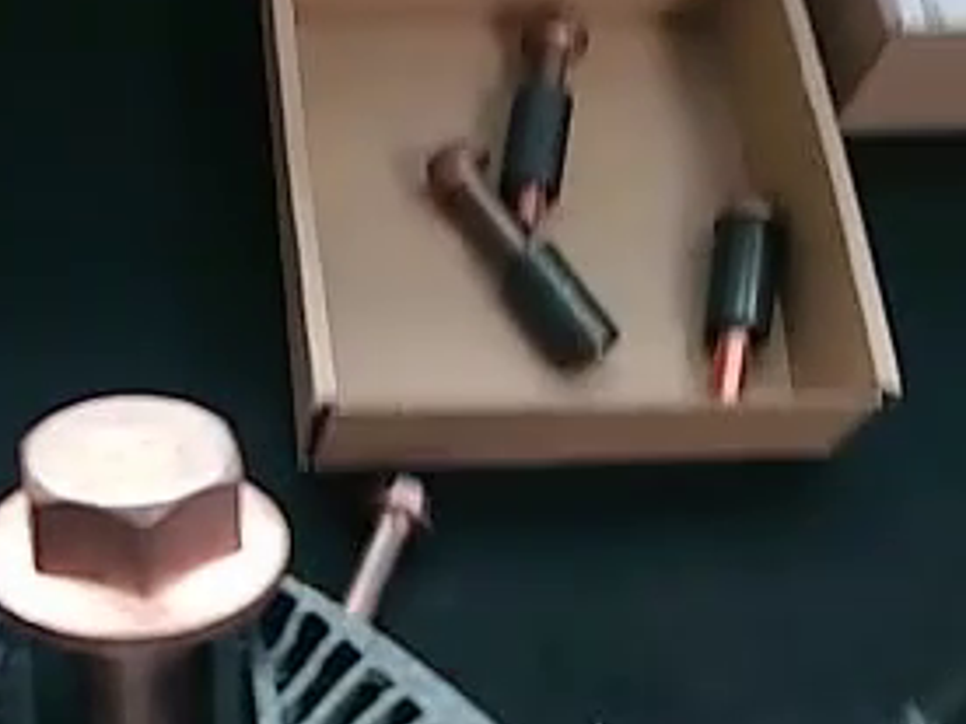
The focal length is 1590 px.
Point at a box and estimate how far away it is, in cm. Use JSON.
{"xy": [701, 106], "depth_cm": 58.8}
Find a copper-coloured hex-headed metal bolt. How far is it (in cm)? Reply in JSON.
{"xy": [134, 547], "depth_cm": 11.4}
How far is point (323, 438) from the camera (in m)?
0.477
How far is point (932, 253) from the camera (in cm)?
56.3
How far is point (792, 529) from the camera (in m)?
0.502
